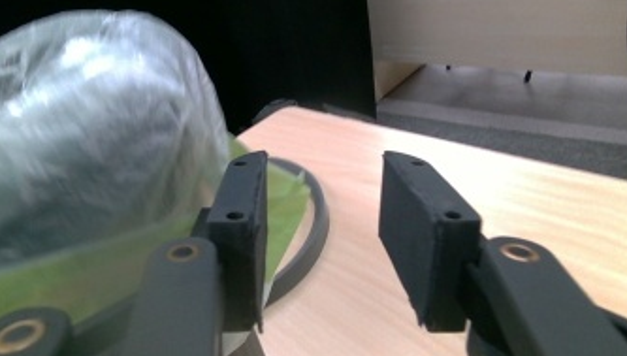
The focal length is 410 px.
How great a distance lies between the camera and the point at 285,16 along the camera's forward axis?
1.620 m

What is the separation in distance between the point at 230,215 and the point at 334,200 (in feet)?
1.321

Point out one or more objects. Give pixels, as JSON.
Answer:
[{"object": "dark ring", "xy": [311, 225]}]

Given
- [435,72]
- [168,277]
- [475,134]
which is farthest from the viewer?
[435,72]

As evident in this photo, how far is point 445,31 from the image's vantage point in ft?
5.205

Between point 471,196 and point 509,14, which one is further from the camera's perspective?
point 509,14

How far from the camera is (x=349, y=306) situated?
35.8 centimetres

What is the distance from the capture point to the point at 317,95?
5.904ft

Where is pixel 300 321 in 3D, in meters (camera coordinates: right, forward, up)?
(-0.012, 0.355, -0.122)

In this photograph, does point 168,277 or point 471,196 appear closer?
point 168,277

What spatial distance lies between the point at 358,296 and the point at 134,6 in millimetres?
1279

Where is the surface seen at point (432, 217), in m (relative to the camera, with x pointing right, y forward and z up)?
(0.021, 0.075, -0.007)

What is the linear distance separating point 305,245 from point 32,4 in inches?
44.26

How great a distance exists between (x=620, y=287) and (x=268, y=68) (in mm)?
1646

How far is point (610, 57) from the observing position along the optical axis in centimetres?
128.9

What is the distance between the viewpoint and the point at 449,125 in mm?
1747

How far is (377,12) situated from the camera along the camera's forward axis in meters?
1.724

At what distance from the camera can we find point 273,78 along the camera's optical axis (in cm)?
184.6
